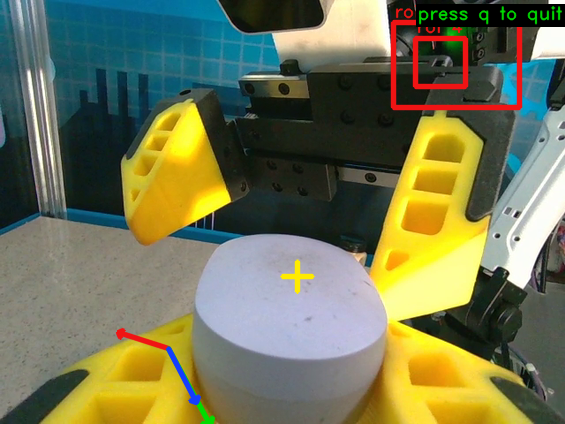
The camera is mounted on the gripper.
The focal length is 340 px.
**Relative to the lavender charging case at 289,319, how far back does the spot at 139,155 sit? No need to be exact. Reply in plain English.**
The spot at 139,155 is farther by 4 inches.

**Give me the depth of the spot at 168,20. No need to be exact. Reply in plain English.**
About 25 inches.

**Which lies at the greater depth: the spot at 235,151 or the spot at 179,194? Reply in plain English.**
The spot at 235,151 is further.

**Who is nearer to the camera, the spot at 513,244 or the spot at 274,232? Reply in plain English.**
The spot at 513,244 is in front.

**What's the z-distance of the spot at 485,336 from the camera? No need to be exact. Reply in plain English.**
14 inches from the camera.

